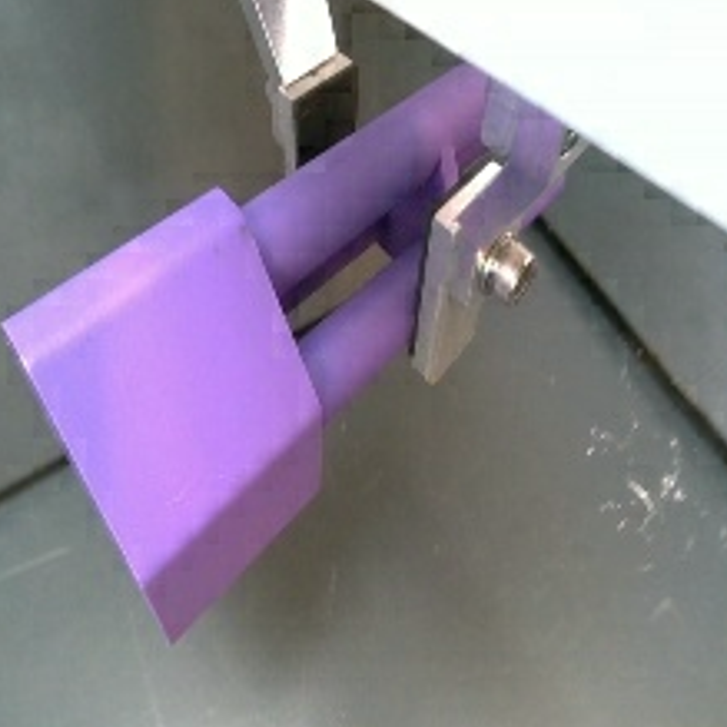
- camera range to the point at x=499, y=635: 0.203 metres
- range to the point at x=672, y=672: 0.200 metres
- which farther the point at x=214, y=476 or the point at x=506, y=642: The point at x=506, y=642
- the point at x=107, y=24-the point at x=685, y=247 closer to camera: The point at x=107, y=24
